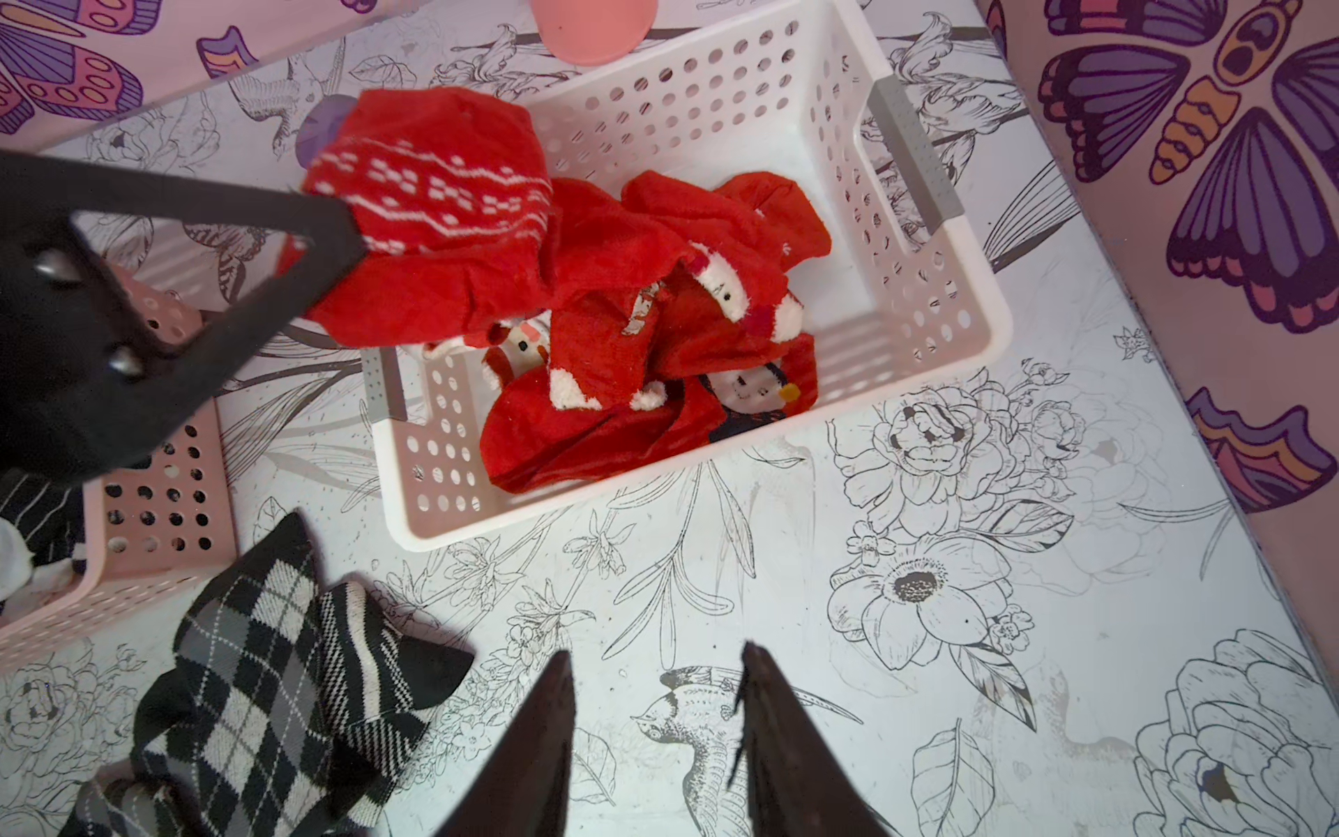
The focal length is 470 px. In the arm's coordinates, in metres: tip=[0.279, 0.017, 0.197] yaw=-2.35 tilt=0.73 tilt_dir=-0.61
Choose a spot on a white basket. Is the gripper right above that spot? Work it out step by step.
White basket: pixel (746, 97)
Where the gripper would land: (708, 588)
Error right in the image: about 0.032 m
Error up in the image: about 0.281 m
Image right, in the arm's axes = (cos(yaw), sin(yaw)) = (cos(-2.35), sin(-2.35)) = (-0.703, -0.711)
Image up, in the arm's axes = (-sin(yaw), cos(yaw)) = (0.711, -0.703)
Move = error right * image right + error up * image up = 0.032 * (-0.703, -0.711) + 0.281 * (0.711, -0.703) = (0.177, -0.220) m
Goal = tip + move = (0.279, 0.017) + (0.177, -0.220) = (0.456, -0.203) m
Distance to move = sqrt(0.177^2 + (-0.220)^2) = 0.282 m
Lined up (within 0.02 m)? 0.282 >= 0.02, so no
